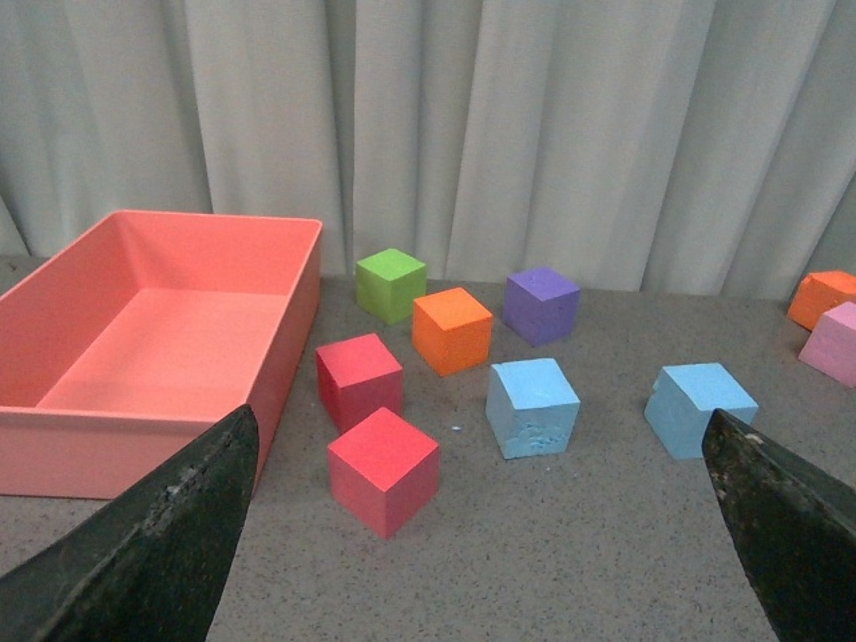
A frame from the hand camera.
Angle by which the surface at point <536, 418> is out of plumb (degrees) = 2
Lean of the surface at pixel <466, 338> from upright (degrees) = 0
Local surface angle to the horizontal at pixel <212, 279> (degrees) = 89
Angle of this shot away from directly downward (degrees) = 57
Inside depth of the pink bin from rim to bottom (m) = 0.10
